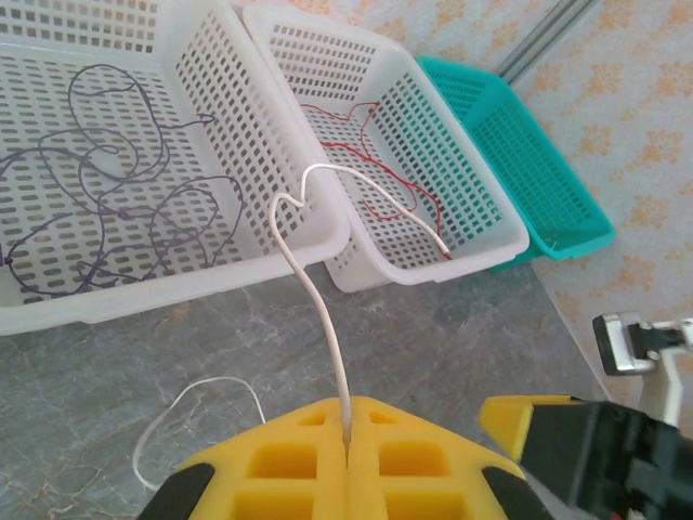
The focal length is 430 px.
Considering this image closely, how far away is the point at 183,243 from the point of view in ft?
1.223

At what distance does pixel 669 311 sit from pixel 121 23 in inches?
31.26

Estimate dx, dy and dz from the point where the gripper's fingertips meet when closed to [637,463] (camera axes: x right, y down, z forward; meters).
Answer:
(0.158, 0.074, 0.134)

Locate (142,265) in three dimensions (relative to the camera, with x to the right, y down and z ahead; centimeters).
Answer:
(-16.1, 0.4, 34.3)

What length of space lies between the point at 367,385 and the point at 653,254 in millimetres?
514

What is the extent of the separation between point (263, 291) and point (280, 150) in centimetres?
13.0

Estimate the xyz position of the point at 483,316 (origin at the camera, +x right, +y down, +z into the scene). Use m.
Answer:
(0.185, 0.072, 0.552)

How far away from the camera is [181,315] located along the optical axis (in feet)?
1.135

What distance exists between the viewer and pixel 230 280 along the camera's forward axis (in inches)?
10.38

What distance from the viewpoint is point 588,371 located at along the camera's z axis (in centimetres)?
61.7

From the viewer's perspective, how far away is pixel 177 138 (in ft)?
1.404

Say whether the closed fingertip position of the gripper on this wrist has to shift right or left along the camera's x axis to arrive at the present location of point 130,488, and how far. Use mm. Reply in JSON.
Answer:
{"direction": "left", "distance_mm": 137}

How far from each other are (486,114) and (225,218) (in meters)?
0.576

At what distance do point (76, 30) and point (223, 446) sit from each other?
1.573 ft

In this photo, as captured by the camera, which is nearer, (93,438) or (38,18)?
(93,438)

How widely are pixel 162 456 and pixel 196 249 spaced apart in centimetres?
16.8

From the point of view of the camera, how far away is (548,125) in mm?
740

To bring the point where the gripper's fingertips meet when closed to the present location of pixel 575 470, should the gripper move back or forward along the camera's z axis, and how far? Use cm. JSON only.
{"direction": "forward", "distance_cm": 14.2}

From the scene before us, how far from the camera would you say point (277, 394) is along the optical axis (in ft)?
1.163

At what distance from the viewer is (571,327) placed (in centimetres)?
72.8

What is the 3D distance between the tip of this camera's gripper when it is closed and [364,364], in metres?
0.330

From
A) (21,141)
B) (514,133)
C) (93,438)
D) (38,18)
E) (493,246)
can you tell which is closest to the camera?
(93,438)

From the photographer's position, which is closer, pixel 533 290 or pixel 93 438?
pixel 93 438

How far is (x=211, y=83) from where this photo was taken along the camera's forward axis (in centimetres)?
42.8

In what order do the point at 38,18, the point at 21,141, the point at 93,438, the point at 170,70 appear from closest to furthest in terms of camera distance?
1. the point at 93,438
2. the point at 21,141
3. the point at 38,18
4. the point at 170,70

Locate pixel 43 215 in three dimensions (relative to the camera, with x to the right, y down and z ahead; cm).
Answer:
(-22.7, -3.5, 32.2)

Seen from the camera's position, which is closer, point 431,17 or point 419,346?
point 419,346
